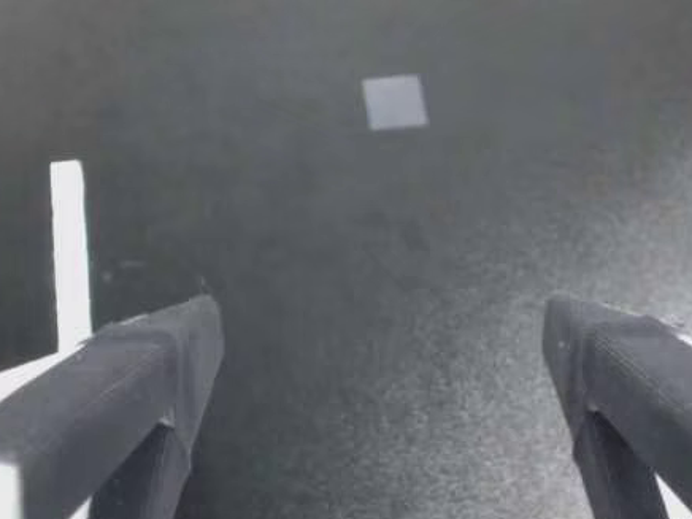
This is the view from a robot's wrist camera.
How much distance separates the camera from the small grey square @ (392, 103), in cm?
approximately 33 centimetres
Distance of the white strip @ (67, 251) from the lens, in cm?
approximately 30 centimetres
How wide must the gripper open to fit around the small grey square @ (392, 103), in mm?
approximately 20 millimetres
